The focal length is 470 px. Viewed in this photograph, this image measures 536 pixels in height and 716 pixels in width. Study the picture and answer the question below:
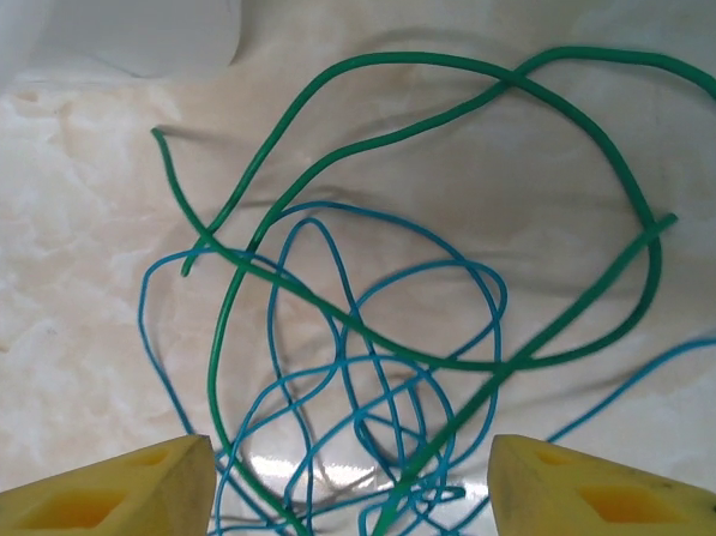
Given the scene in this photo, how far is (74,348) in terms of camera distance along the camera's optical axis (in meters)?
0.194

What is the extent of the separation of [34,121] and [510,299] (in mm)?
196

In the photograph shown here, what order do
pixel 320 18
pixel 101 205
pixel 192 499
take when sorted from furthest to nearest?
pixel 101 205 > pixel 320 18 > pixel 192 499

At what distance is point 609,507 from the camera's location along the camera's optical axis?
71mm

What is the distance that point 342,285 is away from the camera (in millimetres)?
157

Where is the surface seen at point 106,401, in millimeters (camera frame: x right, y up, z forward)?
(-105, -55, 191)

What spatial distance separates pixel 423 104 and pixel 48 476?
0.222 metres

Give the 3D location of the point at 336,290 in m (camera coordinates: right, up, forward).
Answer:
(-0.007, -0.008, 0.158)

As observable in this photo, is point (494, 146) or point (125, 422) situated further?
point (125, 422)

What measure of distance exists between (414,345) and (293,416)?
5.2 cm

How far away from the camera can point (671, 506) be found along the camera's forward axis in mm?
64

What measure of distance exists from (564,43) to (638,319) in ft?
0.262

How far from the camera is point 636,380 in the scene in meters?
0.134

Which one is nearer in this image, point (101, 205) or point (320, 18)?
point (320, 18)

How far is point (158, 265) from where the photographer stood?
0.178 metres

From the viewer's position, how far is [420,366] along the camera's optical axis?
15.2 centimetres

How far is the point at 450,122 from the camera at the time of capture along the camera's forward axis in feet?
0.469

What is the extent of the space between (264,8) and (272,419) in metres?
0.141

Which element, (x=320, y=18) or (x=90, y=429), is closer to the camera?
(x=320, y=18)

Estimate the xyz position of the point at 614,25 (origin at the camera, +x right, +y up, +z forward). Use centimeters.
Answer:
(6.9, 6.5, 12.9)

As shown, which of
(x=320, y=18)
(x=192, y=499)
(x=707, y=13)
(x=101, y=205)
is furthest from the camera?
(x=101, y=205)

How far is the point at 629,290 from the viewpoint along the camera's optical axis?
133 millimetres

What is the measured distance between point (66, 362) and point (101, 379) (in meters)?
0.019
